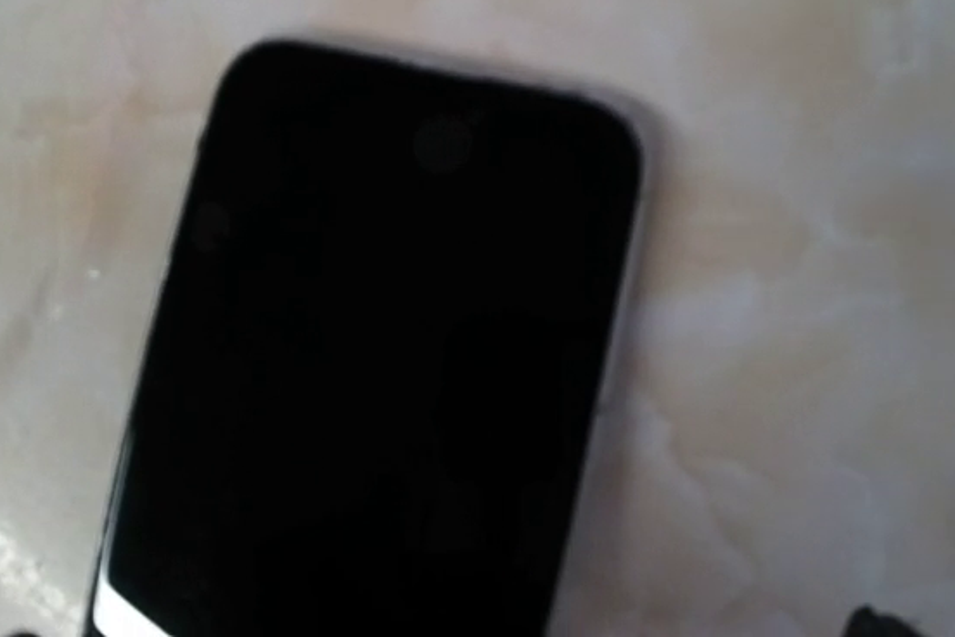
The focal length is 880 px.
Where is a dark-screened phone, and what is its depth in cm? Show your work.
Location: (386, 359)
Edge pixels: (153, 326), (593, 423)
Size in the image = sqrt((593 - 153)**2 + (423 - 326)**2) = 451 px
Actual size ~ 7.0 cm
Distance = focal length * actual size / size in the image = 880 * 7.0 / 451 = 13.7 cm
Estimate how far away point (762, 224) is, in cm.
14.1
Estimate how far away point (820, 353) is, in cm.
13.7
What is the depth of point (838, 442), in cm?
13.4
